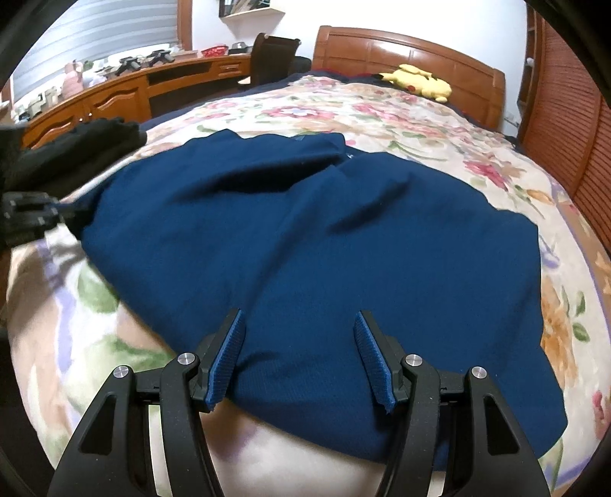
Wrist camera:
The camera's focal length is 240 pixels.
Of the two, the surface at [350, 338] and the surface at [243, 249], the farther is the surface at [243, 249].
Between the surface at [157, 377] and the surface at [164, 140], the one that comes first in depth is the surface at [157, 377].
The real-world distance between the surface at [214, 218] and the surface at [350, 338] is approximately 139 millimetres.
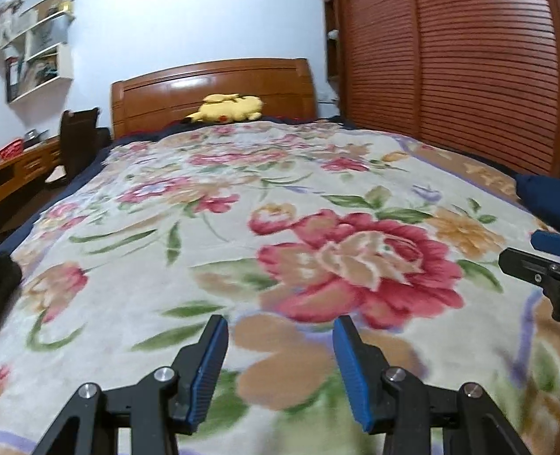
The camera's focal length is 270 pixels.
Of the two, the surface at [171, 93] and the surface at [213, 336], the farther is the surface at [171, 93].
Between the surface at [103, 93] and the surface at [80, 370], the one that comes first in depth is the surface at [80, 370].
The real-world distance between the surface at [103, 93] and the surface at [213, 336] is approximately 2203 millimetres.
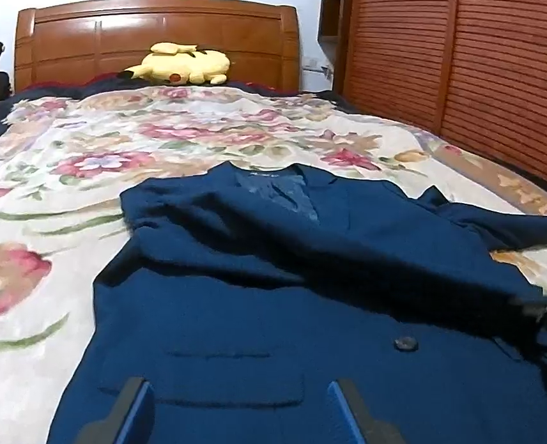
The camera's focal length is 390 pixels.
Of the two, the surface at [296, 250] and the surface at [101, 87], the farther is the surface at [101, 87].
Between the surface at [475, 231] and the surface at [172, 266], the one that comes first in depth is the surface at [172, 266].
The real-world distance between the surface at [172, 266] and the surface at [101, 87] is approximately 1480 millimetres.
